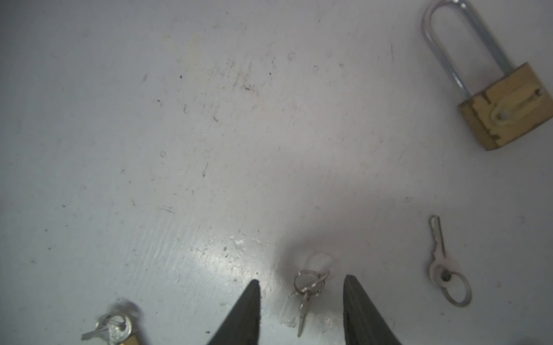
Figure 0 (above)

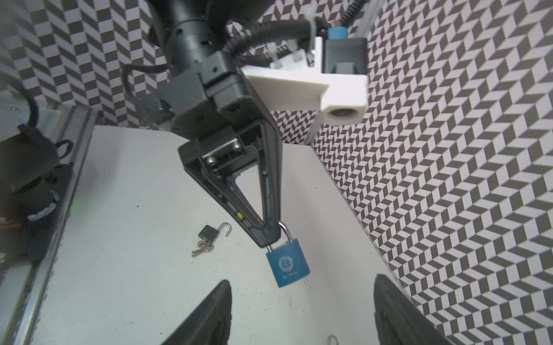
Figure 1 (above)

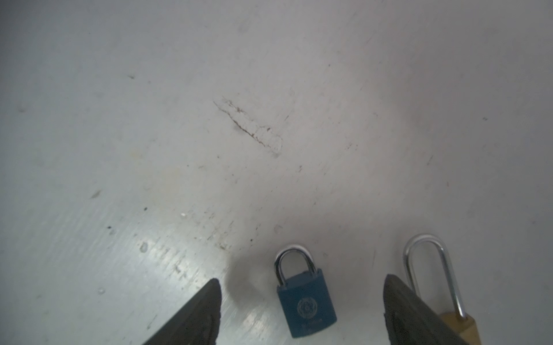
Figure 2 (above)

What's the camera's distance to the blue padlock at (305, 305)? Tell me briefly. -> Estimated at 9.6 cm.
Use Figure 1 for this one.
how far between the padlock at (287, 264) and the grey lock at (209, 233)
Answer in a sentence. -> It's about 34.8 cm.
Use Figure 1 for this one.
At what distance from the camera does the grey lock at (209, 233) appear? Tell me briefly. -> About 42.2 cm.
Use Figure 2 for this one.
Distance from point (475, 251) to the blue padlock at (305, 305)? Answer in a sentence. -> That's roughly 10.1 cm.
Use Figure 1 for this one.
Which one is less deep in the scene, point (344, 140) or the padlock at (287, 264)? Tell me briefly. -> The padlock at (287, 264), by the look of it.
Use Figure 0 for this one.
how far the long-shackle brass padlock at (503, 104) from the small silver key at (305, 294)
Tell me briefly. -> ~13.1 cm
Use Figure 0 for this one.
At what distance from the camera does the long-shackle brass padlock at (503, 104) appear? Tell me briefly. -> Close to 8.7 cm.
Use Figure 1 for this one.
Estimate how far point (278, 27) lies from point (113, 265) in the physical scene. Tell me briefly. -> Somewhere around 42.9 cm.
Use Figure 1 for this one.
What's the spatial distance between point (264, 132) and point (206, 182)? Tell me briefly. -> Approximately 5.5 cm.
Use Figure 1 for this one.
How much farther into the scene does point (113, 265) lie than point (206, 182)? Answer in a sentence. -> I'd say 18.9 cm.
